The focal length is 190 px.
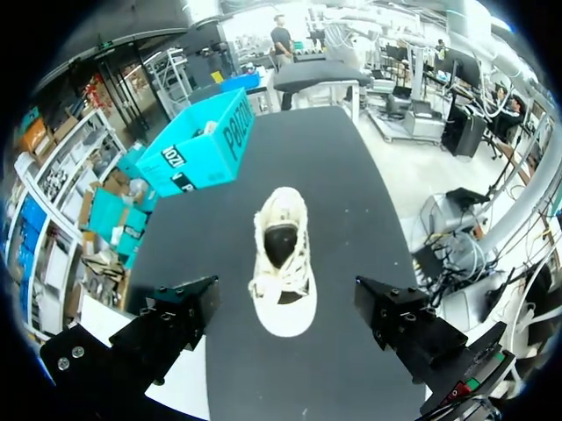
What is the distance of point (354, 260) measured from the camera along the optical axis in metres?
0.305

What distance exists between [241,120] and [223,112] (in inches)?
8.55

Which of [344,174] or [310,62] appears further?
[310,62]

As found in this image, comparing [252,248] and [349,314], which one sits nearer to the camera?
[349,314]

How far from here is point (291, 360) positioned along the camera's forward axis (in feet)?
0.742

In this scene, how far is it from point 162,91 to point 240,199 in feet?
12.089

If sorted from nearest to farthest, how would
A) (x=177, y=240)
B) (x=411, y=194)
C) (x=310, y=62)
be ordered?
1. (x=177, y=240)
2. (x=411, y=194)
3. (x=310, y=62)

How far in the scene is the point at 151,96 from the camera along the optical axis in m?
2.301

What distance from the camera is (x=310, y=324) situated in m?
0.257

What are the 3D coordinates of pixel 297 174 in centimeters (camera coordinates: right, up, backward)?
(2.7, 10.3, -45.5)

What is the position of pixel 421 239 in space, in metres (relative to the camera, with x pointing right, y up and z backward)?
(0.803, -0.139, -0.882)

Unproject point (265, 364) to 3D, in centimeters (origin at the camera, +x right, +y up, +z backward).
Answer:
(-3.3, -24.0, -22.6)

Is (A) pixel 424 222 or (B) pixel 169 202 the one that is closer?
(B) pixel 169 202

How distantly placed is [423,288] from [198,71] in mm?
2333

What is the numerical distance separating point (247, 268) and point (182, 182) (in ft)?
1.084

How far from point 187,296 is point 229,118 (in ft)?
1.648

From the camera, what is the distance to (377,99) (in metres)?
2.097

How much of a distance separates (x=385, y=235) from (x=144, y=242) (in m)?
0.619

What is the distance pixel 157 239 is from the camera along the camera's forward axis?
0.423 m

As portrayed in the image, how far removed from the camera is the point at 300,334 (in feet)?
0.819

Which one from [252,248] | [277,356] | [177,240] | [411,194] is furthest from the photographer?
[411,194]

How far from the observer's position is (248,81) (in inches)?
47.70

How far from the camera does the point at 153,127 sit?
250.3cm
